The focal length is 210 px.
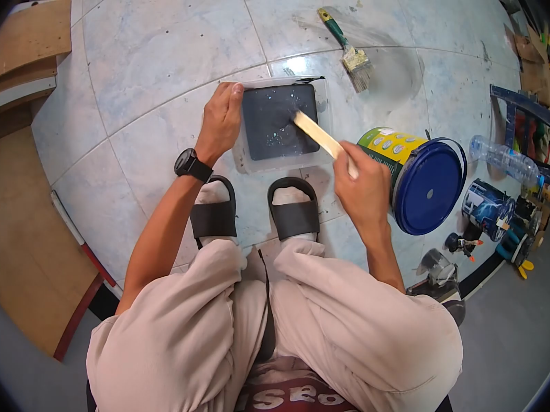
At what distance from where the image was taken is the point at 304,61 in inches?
14.02

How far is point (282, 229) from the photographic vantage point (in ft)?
1.544

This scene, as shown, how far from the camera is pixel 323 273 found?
30.3 centimetres

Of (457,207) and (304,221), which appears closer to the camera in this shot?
(304,221)

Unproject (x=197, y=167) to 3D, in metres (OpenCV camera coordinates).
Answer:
(-0.119, -0.059, 0.310)

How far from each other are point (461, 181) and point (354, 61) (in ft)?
1.089

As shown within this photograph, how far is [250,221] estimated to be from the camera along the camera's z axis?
0.503 m

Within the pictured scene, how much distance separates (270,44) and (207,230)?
0.414 meters

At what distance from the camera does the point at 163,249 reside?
0.290 m

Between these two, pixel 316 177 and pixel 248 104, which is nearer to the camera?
pixel 248 104

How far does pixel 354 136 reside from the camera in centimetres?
43.9

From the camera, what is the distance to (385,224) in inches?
11.11

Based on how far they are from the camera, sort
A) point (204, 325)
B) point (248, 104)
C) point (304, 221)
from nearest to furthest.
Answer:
point (204, 325) → point (248, 104) → point (304, 221)

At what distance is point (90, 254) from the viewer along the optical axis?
0.479 meters

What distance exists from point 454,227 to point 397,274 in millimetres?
625

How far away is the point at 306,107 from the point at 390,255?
0.308 metres

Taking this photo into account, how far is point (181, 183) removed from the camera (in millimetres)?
305

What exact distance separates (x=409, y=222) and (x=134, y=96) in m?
0.601

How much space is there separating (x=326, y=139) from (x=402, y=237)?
19.13 inches

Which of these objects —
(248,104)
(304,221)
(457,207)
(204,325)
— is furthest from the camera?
(457,207)

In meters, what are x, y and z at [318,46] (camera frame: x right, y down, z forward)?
(0.089, -0.328, 0.341)

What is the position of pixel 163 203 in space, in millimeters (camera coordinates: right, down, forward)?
(-177, -4, 304)

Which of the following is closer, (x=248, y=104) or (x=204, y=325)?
(x=204, y=325)
